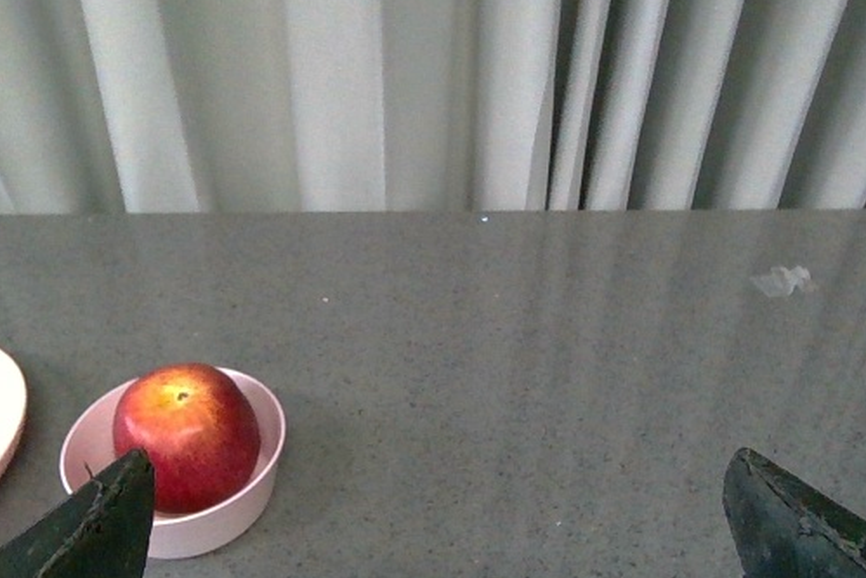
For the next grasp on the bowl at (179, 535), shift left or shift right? Left.
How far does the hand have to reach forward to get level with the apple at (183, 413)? 20.2 centimetres.
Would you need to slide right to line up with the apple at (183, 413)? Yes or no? No.
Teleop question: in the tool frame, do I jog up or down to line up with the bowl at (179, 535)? Down.
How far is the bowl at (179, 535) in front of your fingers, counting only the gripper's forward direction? 16.7 centimetres.
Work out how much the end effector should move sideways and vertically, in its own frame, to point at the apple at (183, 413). 11.0 centimetres left, 15.0 centimetres down.
